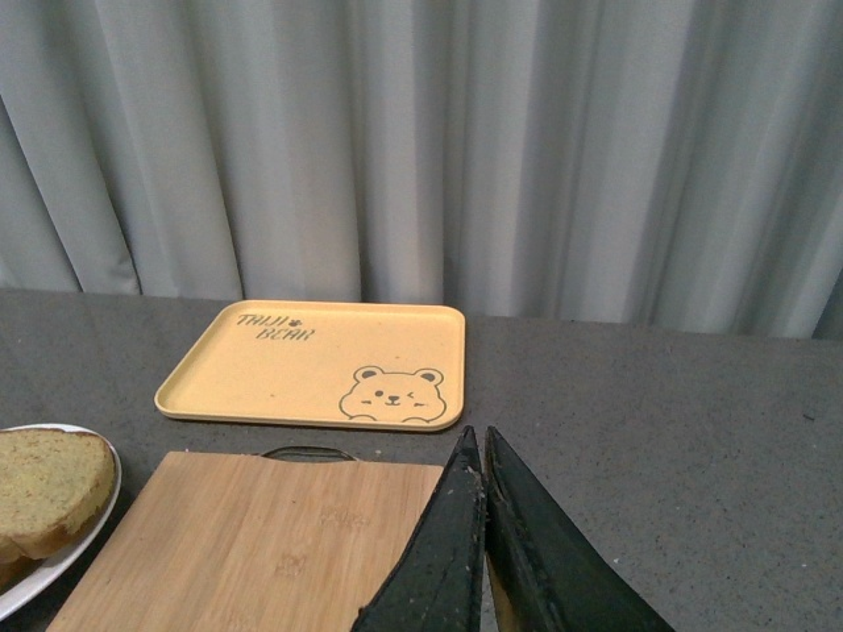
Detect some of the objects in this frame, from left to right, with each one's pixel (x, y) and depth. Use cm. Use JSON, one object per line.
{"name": "white plate", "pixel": [28, 591], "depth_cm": 32.5}
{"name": "bread slice", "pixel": [55, 485], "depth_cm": 36.1}
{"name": "wooden cutting board", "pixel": [211, 543], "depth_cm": 37.4}
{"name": "yellow tray", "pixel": [377, 366], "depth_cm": 58.8}
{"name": "gray curtain", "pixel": [668, 163], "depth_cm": 58.6}

